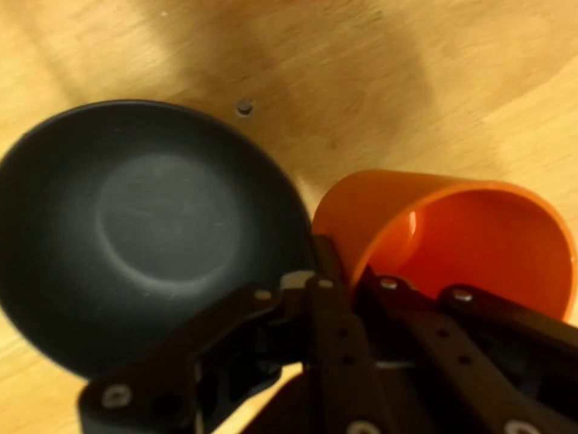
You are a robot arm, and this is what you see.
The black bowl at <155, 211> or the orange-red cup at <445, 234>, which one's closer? the orange-red cup
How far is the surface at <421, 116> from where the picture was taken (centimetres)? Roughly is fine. 27 centimetres
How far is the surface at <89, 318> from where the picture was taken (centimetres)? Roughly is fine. 27 centimetres
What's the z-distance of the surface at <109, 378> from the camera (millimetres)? 87 millimetres
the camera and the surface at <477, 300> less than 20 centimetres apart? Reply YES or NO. YES
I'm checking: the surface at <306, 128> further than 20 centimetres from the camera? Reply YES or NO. YES
